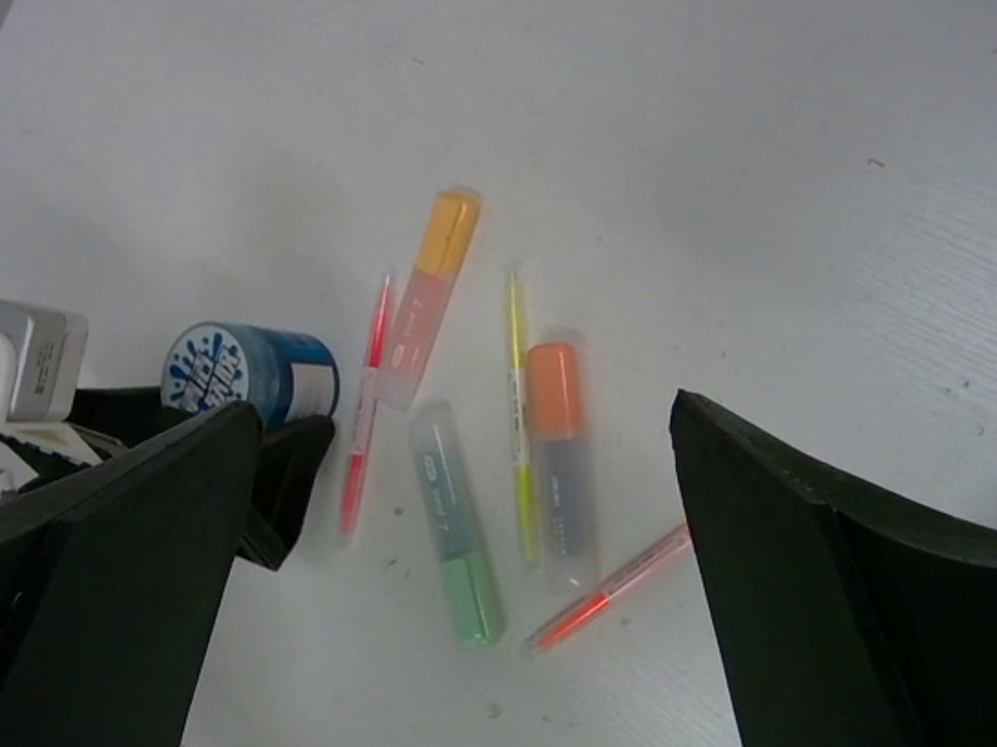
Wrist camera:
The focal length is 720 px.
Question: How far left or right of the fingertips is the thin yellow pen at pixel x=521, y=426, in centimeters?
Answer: 2.2 cm to the right to line up with the thin yellow pen at pixel x=521, y=426.

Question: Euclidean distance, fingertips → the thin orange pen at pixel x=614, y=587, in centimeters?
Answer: My estimate: 22.0 cm.

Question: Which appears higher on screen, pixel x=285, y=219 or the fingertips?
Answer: In the image, pixel x=285, y=219 appears higher than the fingertips.

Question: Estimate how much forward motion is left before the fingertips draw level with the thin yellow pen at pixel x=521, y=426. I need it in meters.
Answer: 0.109 m or so.

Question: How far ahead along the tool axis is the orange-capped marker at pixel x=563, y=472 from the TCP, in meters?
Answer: 0.082 m forward.

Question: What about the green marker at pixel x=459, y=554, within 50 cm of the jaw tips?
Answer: Yes.

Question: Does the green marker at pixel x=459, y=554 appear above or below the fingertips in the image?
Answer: The green marker at pixel x=459, y=554 appears below the fingertips in the image.

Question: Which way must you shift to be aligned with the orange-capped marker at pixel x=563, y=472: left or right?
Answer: The answer is right.

